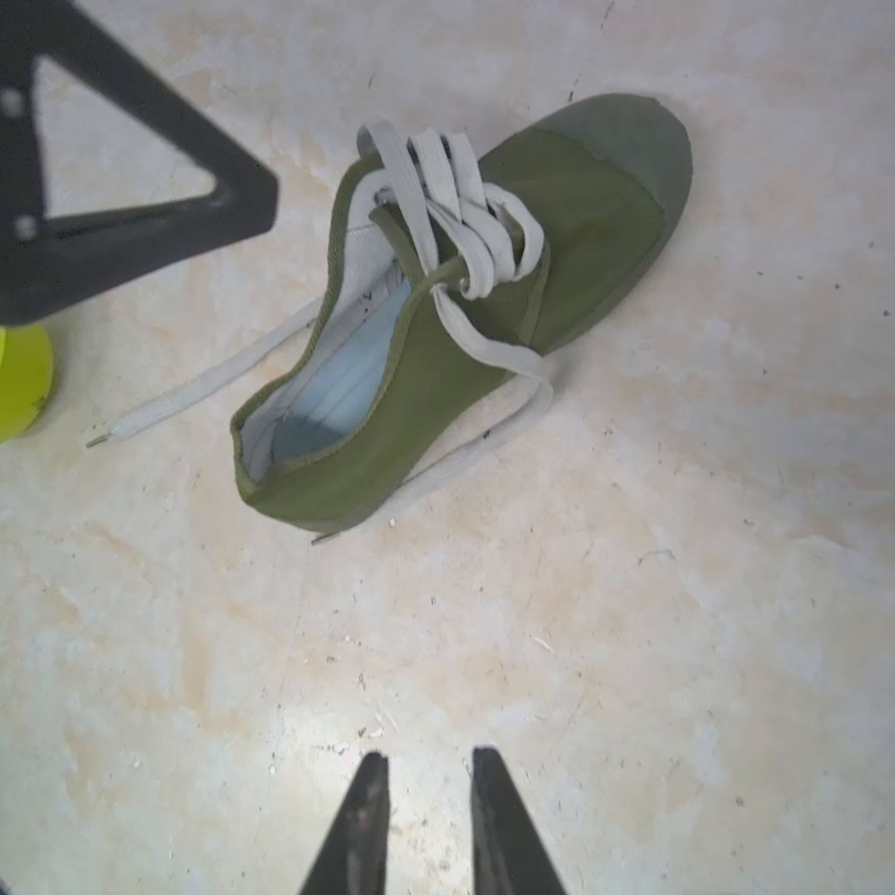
Operator: How far do the fingertips need to slide left or right to match up with the tucked insole? [centimeters] Positive means right.
Robot: -5.9
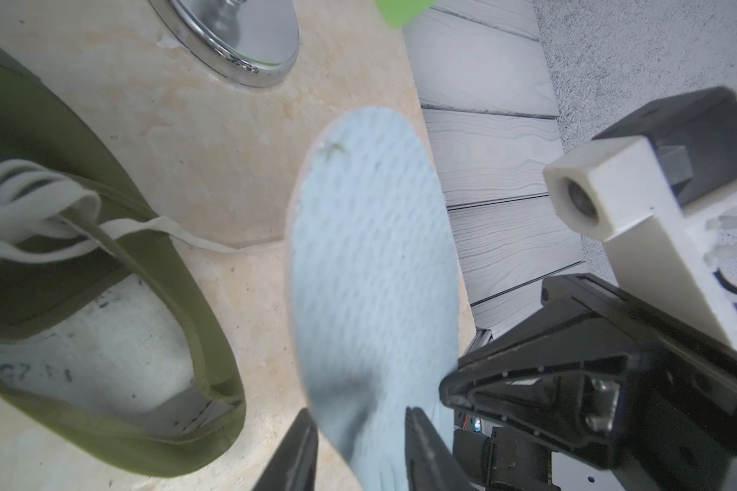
Operator: How far do the fingertips need to slide left or right to match up with the insole at <372, 283>? [centimeters] Count right as positive.
Robot: +0.7
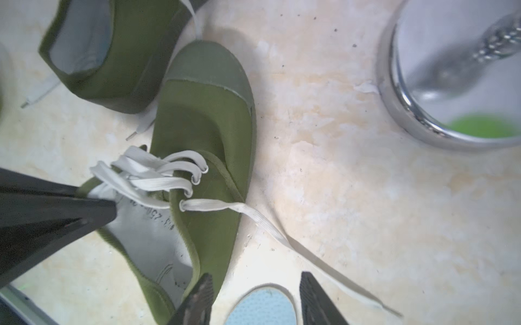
Operator: How far do the fingertips need to slide left or right to match up with the shoe at <120, 72>? [centimeters] Use signs: + is right.
Robot: -13.0
